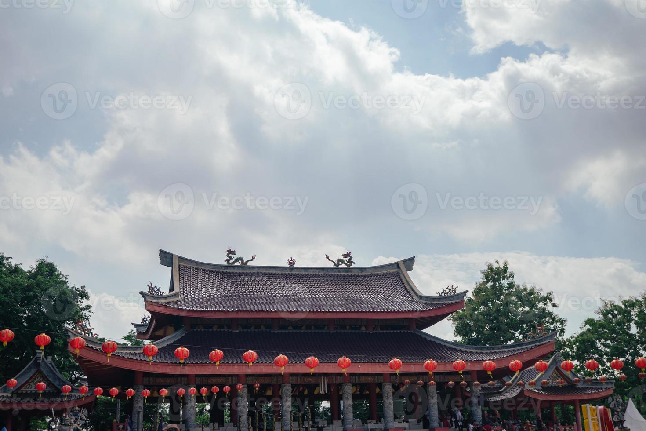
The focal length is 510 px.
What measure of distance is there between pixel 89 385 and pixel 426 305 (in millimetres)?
17400

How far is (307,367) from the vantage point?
2197cm

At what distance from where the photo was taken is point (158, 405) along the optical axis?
22.3 metres

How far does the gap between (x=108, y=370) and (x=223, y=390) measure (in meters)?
5.77

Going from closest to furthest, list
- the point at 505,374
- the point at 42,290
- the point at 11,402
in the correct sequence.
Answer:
the point at 11,402
the point at 505,374
the point at 42,290

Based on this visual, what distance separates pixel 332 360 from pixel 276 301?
5286mm

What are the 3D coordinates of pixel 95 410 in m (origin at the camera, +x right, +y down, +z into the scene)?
(-15.46, 13.25, 34.47)

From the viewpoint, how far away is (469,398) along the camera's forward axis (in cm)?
2589

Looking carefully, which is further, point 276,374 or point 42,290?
point 42,290

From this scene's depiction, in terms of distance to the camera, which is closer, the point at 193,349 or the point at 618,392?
the point at 193,349

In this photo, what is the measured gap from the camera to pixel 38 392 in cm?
2283

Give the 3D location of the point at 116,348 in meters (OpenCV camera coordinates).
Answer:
(-8.20, 5.27, 20.09)

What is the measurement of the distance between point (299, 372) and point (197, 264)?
34.1 ft

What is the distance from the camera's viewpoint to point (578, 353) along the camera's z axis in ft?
130

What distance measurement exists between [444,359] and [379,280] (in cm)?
805

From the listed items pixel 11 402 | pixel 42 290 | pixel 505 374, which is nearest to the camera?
pixel 11 402

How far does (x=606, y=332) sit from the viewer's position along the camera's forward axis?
1532 inches

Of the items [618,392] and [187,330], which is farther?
[618,392]

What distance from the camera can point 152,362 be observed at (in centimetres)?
2064

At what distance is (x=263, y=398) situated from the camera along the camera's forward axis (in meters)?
25.2

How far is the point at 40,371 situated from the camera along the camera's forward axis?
23078mm

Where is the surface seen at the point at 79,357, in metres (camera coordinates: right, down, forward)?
(-9.45, 5.53, 19.70)

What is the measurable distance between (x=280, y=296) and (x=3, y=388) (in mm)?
13382
